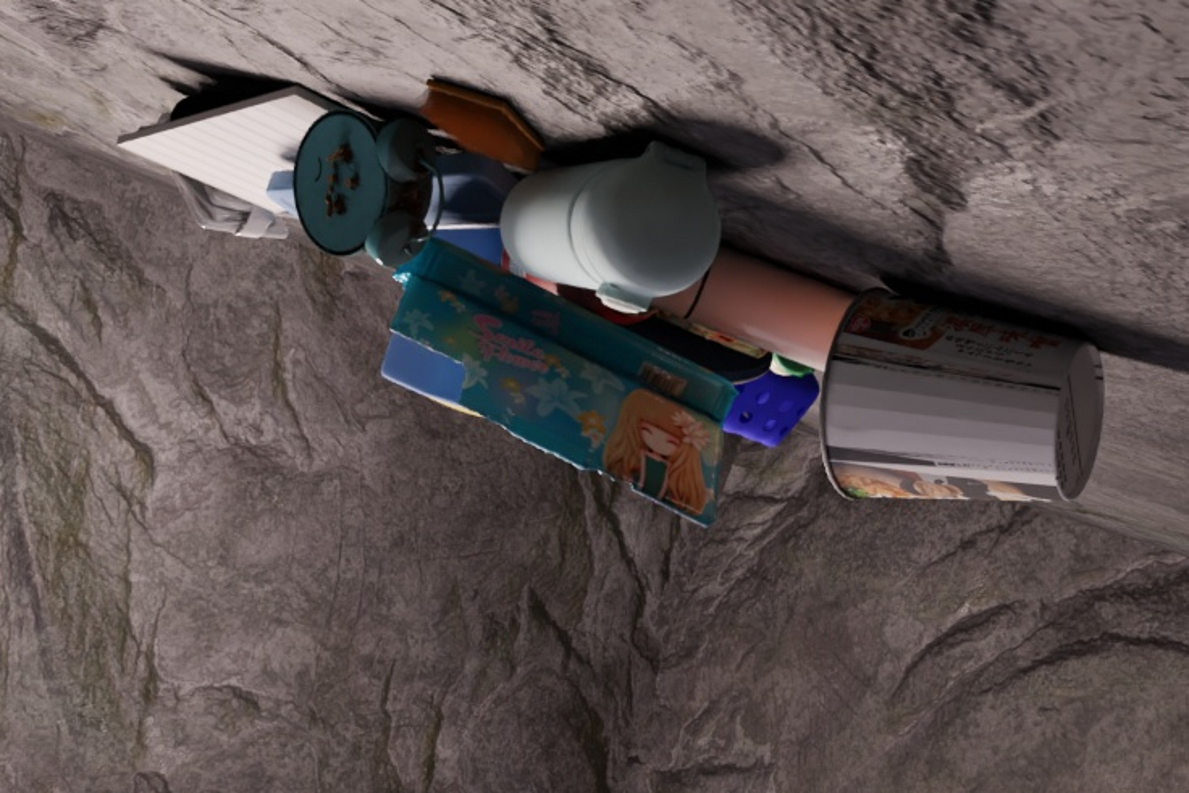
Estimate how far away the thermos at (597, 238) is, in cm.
75.2
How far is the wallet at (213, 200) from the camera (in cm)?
117.1
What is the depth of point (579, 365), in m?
0.89
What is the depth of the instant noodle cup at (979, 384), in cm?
81.9
